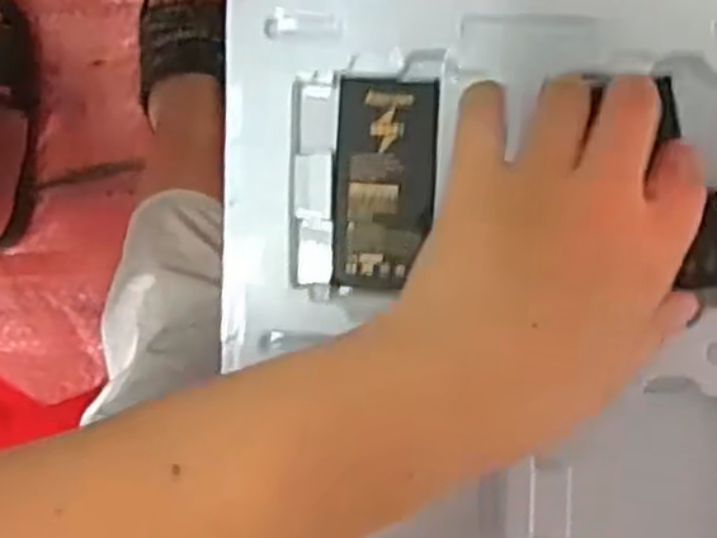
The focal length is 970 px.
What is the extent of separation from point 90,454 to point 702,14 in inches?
10.46

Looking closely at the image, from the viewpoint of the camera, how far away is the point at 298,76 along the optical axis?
1.198 ft

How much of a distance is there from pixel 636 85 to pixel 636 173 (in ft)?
0.110

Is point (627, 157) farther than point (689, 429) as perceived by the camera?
No

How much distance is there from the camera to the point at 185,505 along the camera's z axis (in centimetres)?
24.4

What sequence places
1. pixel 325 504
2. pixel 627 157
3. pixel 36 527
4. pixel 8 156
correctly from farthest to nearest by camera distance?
pixel 8 156, pixel 627 157, pixel 325 504, pixel 36 527

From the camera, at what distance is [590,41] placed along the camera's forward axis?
1.183 ft

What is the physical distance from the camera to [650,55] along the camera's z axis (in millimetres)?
359

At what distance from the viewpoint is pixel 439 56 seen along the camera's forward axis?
14.43 inches

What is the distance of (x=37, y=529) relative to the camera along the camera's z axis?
22.8cm

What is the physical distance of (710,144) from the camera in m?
0.375

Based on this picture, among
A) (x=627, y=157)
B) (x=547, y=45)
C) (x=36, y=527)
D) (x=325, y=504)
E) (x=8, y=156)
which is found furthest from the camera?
(x=8, y=156)

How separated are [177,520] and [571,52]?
0.224 meters

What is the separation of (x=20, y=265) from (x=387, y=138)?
66.3 centimetres

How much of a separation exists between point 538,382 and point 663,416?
4.39 inches

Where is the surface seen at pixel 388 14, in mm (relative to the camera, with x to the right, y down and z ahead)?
(11, -96, 365)

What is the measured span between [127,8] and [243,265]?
635 millimetres

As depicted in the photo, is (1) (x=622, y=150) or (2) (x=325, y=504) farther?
(1) (x=622, y=150)

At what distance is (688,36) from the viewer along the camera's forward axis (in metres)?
0.358

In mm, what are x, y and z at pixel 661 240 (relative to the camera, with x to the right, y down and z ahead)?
(93, -9, 299)

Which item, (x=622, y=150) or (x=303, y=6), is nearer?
(x=622, y=150)

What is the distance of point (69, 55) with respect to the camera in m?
0.940

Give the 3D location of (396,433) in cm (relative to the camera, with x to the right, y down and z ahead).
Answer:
(1.1, 4.5, 26.8)
